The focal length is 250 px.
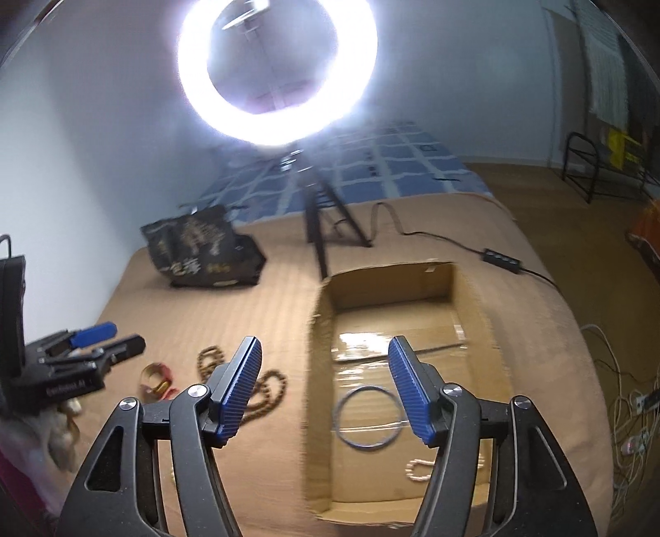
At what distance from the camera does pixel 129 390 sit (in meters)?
0.299

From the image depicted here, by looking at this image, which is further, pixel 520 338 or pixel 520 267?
pixel 520 267

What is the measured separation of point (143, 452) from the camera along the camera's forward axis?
4.6cm

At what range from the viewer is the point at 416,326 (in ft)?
0.961

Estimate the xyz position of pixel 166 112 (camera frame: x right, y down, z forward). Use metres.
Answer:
(-0.619, -0.635, 0.699)

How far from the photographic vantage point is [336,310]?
0.333 m

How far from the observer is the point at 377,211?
1.692 feet

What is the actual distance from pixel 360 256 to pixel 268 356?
22.0 centimetres

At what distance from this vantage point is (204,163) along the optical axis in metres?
0.984

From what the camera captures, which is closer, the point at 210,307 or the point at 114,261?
the point at 210,307

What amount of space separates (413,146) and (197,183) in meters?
0.904

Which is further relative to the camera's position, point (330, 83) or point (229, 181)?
point (229, 181)

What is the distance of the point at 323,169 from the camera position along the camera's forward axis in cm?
81.3

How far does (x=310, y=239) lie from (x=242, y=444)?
14.59 inches

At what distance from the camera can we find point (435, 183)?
0.583 m

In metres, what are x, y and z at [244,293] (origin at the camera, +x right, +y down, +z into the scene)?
(-0.136, 0.031, 0.417)

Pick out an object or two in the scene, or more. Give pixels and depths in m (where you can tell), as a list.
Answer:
- cardboard box (319, 351): 0.257 m
- tripod (318, 222): 0.360 m
- blue bangle (367, 417)
- pearl necklace (421, 470)
- ring light (276, 70)

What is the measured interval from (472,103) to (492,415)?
1.764 m
